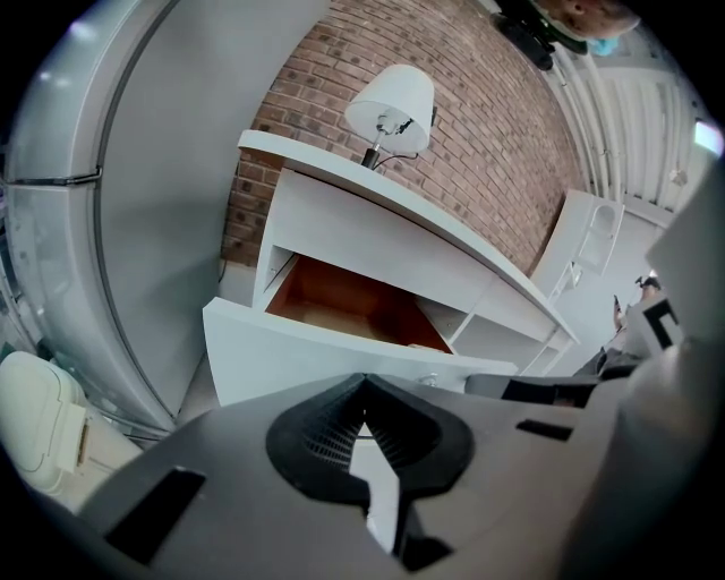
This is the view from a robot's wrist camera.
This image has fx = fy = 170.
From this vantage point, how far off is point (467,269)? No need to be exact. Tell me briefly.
The distance from the camera to point (467,269) is 22 centimetres.
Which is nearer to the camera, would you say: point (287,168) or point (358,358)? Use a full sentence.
Of point (287,168) and point (358,358), the lower depth value goes to point (358,358).
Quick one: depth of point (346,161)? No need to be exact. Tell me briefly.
The camera's distance to point (346,161) comes out to 9 centimetres.
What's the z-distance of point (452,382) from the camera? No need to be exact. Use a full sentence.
Relative to the camera, point (452,382) sits at a depth of 12 centimetres.
